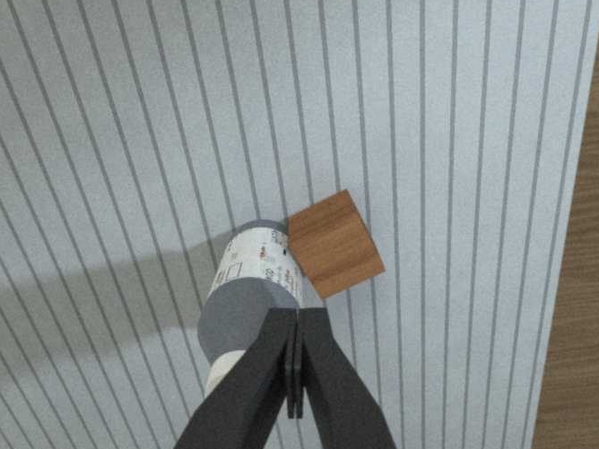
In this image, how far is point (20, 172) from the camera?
0.886 feet

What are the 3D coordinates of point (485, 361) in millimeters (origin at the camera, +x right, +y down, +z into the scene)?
(164, 121, 337)

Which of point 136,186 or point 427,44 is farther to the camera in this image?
point 136,186

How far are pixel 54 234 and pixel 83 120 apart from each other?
9.0 centimetres

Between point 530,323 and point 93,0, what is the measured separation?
389mm

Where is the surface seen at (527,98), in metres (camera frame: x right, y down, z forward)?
(0.148, -0.082, 0.251)

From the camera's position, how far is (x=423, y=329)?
323 mm

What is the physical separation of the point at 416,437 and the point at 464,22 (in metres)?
0.359

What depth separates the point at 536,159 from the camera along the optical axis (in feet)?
0.875

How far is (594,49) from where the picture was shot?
9.43 inches

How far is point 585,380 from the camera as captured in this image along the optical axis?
1.147 meters

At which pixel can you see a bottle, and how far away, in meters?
[247,293], 0.195 meters

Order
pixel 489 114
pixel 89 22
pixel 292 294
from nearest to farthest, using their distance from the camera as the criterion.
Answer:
pixel 292 294 → pixel 89 22 → pixel 489 114

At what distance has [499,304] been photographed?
313 millimetres

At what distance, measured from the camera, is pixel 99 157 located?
266mm

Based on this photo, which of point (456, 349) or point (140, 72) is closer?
point (140, 72)

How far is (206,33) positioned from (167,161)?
85 millimetres

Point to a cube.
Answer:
(334, 245)

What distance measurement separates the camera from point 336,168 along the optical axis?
0.269 meters
